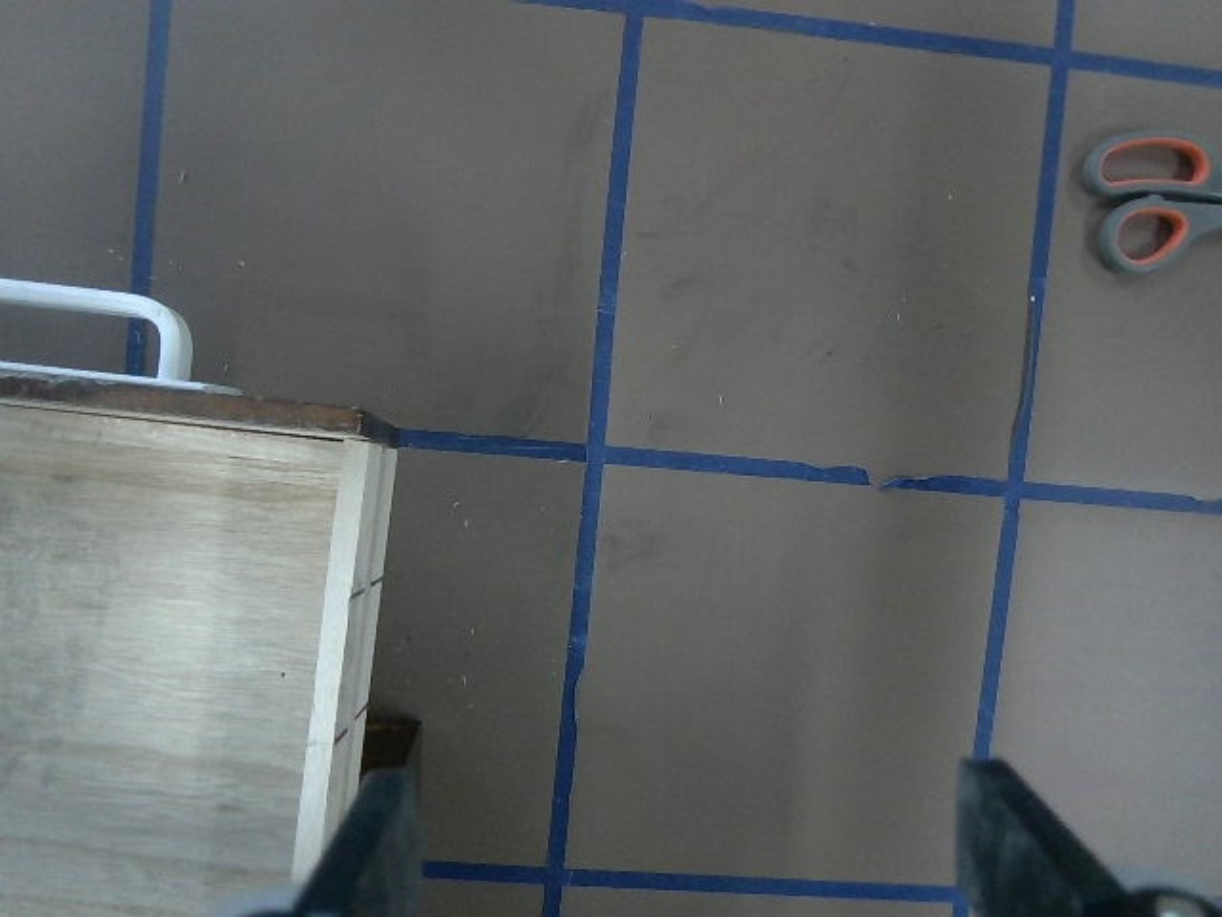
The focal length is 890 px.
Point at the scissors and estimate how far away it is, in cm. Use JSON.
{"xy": [1173, 209], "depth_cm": 48.3}
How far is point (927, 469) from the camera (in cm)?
49.4
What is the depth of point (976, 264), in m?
0.487
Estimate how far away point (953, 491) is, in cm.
49.6
